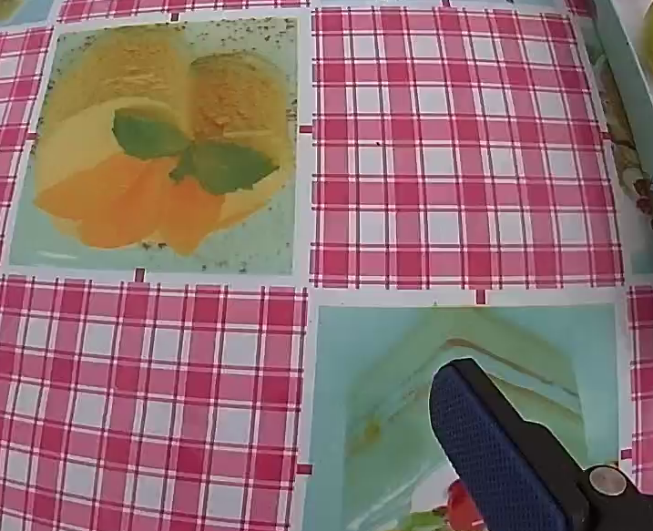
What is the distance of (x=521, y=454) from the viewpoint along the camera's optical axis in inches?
3.27

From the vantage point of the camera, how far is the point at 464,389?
102 millimetres

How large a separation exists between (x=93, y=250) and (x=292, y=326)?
0.082m

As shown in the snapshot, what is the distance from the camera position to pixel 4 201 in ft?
0.674

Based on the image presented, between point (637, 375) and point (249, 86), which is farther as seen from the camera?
point (249, 86)

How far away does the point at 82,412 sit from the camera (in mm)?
184

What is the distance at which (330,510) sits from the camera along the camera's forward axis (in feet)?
0.575

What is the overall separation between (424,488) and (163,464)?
0.089 meters

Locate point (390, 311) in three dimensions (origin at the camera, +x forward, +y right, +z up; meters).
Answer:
(0.195, 0.023, -0.016)

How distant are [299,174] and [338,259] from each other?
0.036 metres

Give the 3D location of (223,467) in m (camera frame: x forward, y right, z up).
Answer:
(0.179, -0.032, -0.069)

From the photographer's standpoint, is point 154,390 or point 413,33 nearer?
point 154,390

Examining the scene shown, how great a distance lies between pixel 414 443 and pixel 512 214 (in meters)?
0.089

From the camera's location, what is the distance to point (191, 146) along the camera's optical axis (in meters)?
0.212

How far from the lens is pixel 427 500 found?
0.177 meters

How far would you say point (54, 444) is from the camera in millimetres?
180
